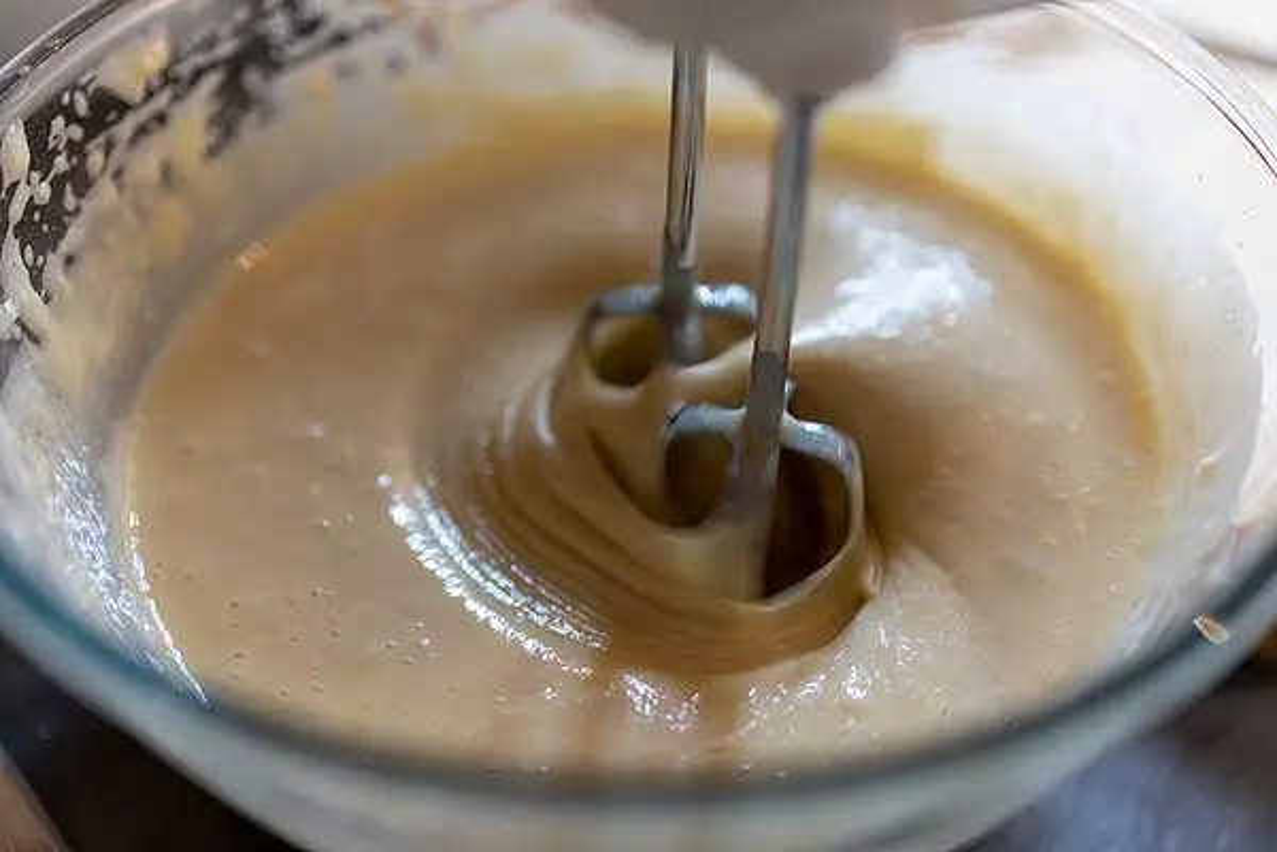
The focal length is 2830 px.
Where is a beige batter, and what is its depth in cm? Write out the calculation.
Location: (509, 510)
Endpoints: (135, 467), (1156, 467)
Size in the image = 1156 - 135 = 1021 px
Physical size ≈ 22.7 cm
Distance = focal length * physical size / size in the image = 2830 * 22.7 / 1021 = 62.9 cm
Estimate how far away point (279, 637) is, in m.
0.595
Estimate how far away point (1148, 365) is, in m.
0.665
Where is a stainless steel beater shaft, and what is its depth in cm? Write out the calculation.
Location: (773, 365)
Endpoints: (760, 591), (790, 96)
Size in the image = sqrt((790 - 760)^2 + (591 - 96)^2) = 496 px
Physical size ≈ 10.2 cm
Distance = focal length * physical size / size in the image = 2830 * 10.2 / 496 = 58.2 cm
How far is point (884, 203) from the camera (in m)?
0.710
